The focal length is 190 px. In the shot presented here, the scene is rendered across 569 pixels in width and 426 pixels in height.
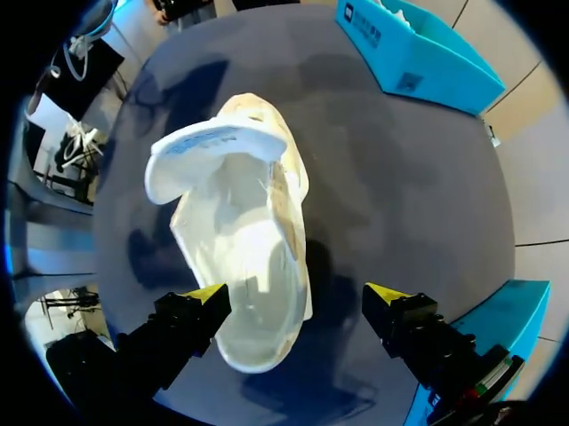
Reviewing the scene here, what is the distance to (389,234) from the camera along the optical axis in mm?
217

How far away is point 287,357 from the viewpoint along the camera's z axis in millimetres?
196

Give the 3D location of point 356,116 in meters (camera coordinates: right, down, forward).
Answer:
(0.090, -0.153, 0.242)

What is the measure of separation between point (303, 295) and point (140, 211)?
288mm

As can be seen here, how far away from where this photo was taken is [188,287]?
8.30 inches

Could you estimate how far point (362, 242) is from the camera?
0.216 m

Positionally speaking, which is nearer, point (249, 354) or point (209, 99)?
point (249, 354)

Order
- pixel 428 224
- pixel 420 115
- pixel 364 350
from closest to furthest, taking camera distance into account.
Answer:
pixel 364 350 → pixel 428 224 → pixel 420 115

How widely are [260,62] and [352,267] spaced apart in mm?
390

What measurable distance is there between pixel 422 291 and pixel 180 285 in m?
0.338

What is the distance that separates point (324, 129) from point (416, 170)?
0.148m

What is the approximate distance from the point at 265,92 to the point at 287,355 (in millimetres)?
389

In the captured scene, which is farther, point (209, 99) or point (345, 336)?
point (209, 99)

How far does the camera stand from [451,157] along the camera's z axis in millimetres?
232

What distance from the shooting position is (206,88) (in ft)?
0.849

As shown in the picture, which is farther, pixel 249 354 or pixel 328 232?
pixel 328 232

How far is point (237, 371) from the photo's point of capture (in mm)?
192

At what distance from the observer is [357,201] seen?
0.223 metres

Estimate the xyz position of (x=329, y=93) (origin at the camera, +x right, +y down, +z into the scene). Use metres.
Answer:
(0.052, -0.200, 0.249)

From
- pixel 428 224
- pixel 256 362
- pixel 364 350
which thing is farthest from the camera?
pixel 428 224

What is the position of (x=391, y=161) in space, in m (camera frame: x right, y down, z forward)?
(0.133, -0.079, 0.231)

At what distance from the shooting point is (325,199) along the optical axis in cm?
22.5

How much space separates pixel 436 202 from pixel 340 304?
0.203 meters
